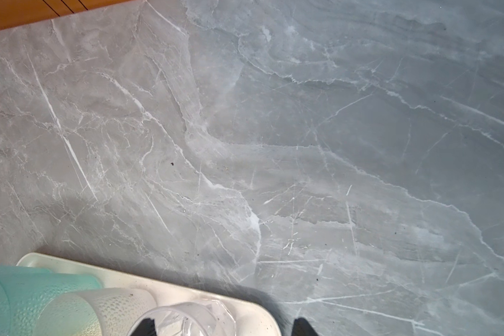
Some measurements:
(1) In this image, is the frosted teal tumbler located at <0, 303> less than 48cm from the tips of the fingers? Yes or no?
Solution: yes
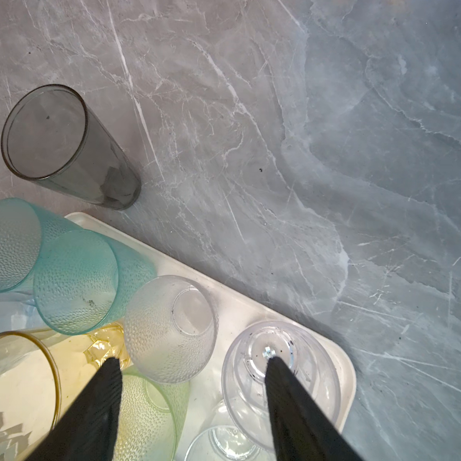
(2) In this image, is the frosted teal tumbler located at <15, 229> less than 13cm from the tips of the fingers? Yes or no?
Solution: no
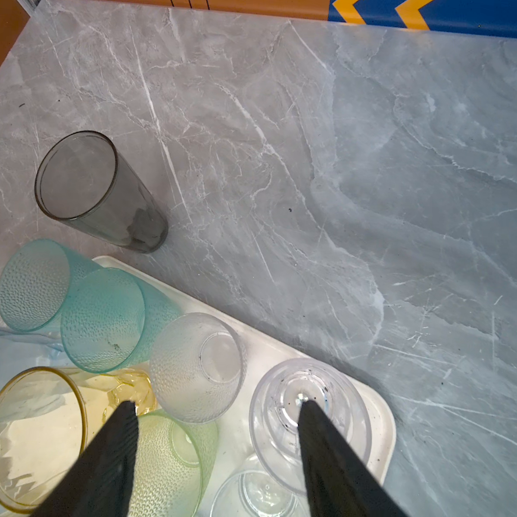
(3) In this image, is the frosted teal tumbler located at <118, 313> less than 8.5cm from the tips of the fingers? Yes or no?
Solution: no
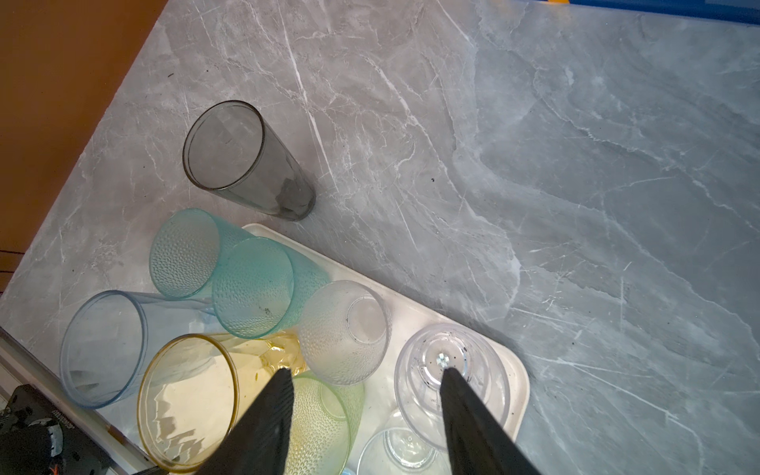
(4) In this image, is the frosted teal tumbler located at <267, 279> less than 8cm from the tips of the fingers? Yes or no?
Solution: no
